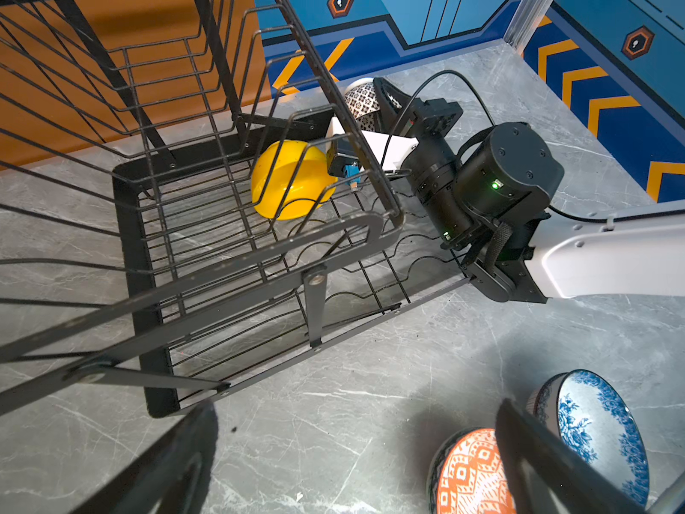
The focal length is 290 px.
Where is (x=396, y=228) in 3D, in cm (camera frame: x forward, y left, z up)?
(14.4, -2.7, 1.4)

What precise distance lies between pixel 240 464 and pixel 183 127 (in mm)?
458

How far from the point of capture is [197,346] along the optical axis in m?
0.35

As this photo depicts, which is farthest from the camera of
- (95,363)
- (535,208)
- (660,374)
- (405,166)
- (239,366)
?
(660,374)

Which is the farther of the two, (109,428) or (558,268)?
(109,428)

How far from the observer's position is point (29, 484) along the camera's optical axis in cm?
30.2

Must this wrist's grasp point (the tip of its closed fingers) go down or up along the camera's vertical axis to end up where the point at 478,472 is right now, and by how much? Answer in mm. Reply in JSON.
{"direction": "down", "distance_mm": 138}

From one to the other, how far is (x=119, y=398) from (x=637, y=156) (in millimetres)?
914

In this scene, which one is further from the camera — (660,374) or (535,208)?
(660,374)

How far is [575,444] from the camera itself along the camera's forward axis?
31.0 centimetres

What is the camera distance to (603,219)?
0.21 meters

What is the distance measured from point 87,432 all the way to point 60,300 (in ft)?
0.49

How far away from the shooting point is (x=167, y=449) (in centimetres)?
7.2

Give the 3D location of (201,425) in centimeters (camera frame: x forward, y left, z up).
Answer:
(8.4, 3.9, -4.4)

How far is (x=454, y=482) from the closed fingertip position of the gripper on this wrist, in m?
0.23

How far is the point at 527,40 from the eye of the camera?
638mm

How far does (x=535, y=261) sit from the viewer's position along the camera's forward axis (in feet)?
0.83

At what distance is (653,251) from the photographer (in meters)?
0.18

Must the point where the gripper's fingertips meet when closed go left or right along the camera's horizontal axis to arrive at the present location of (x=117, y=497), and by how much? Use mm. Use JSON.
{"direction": "left", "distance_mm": 49}

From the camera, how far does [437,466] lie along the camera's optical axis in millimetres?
271

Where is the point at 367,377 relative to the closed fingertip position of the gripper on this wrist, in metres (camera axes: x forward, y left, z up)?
(0.257, -0.027, -0.087)

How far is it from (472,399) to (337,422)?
0.17m

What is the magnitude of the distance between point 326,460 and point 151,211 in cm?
37.1

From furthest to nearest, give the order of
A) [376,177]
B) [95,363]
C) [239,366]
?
[239,366]
[376,177]
[95,363]

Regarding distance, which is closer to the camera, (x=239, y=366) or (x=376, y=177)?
(x=376, y=177)

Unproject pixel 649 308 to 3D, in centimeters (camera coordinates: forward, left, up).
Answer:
(40.4, -46.1, -7.2)

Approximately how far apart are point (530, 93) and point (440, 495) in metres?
0.67
